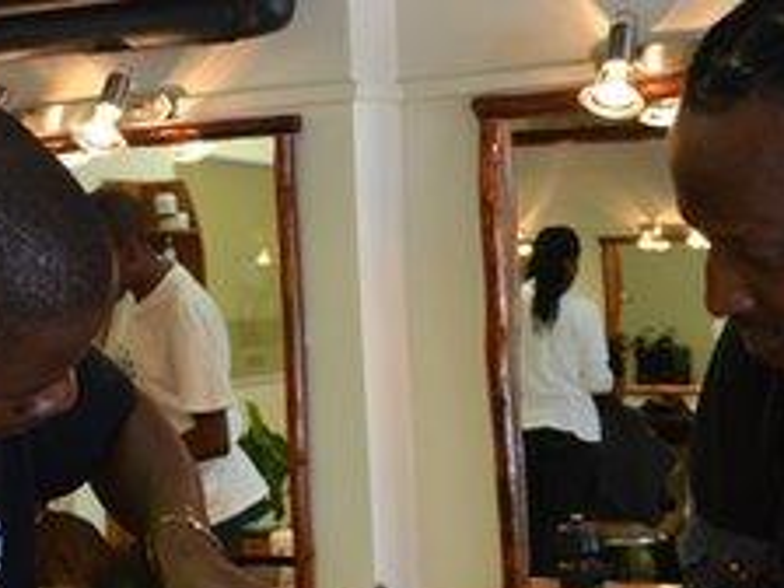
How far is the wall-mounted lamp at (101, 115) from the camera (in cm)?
264.8
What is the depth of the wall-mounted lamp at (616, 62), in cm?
230.9
